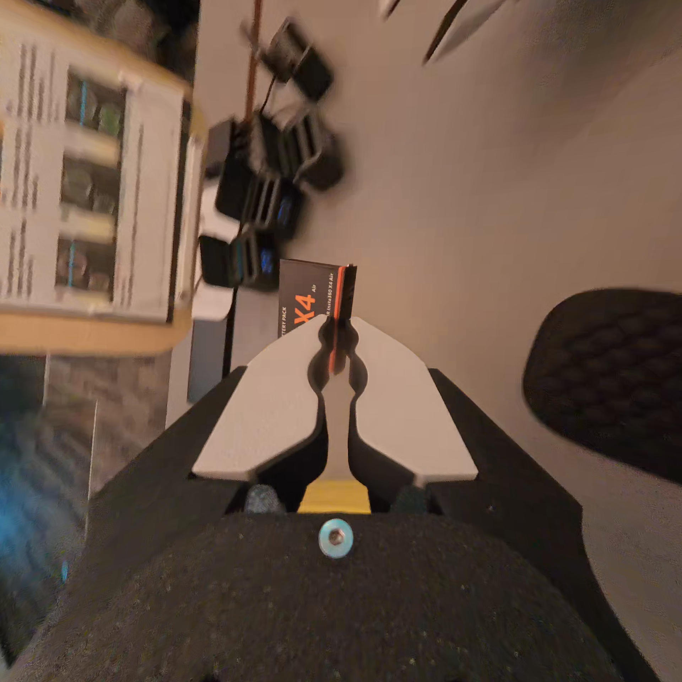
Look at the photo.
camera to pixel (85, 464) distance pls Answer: 2396 mm.
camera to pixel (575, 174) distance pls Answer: 246 mm.
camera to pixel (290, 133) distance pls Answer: 353 mm.
